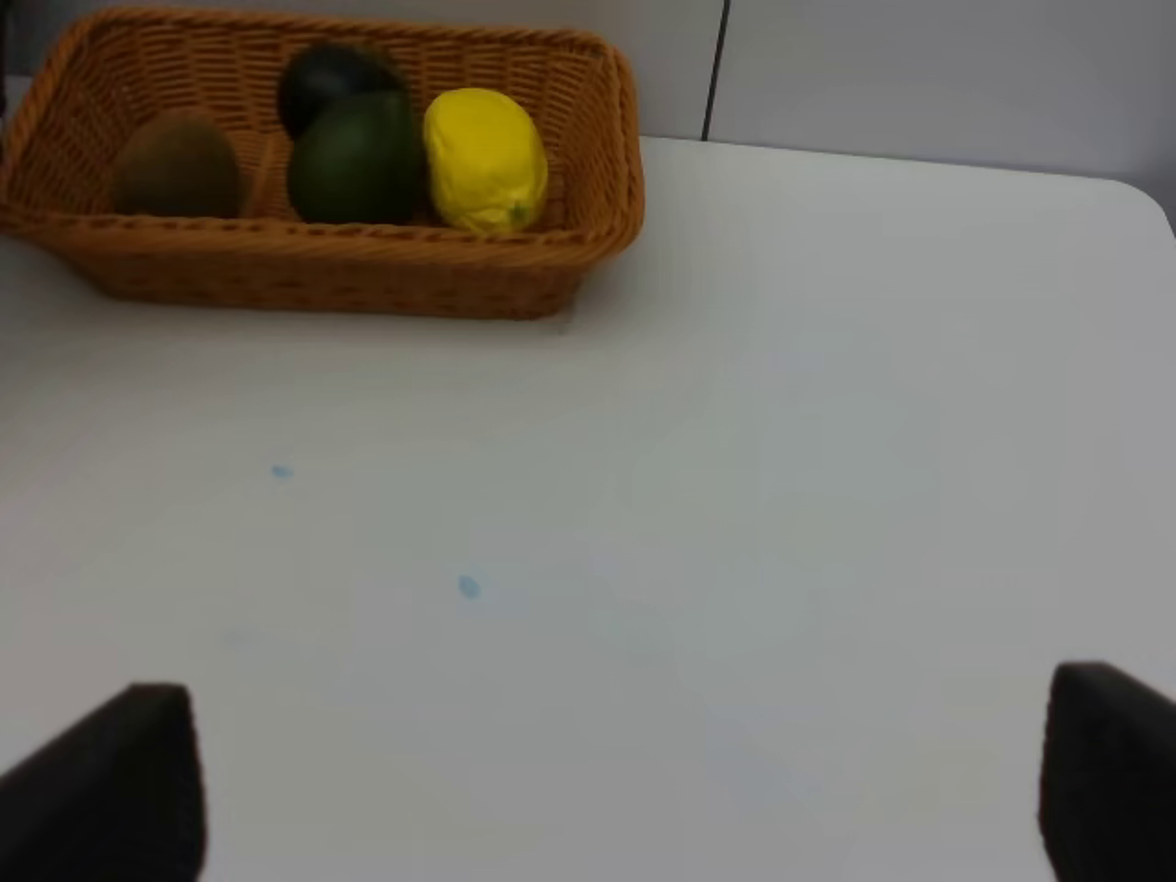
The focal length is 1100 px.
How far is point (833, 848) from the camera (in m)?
0.39
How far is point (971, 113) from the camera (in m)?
0.67
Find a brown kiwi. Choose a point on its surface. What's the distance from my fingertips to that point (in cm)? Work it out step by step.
Where the fingertips would meet: at (627, 733), depth ≈ 12.0 cm
Brown kiwi: at (177, 169), depth ≈ 52.7 cm
Ahead = object depth - fingertip depth = 52.7 - 12.0 = 40.7 cm
Right of the fingertips ≈ -19.7 cm
Down from the fingertips ≈ -16.2 cm
Distance = √(ahead² + right² + down²) = √(40.7² + (-19.7)² + (-16.2)²) = 48.0 cm
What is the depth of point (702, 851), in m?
0.38
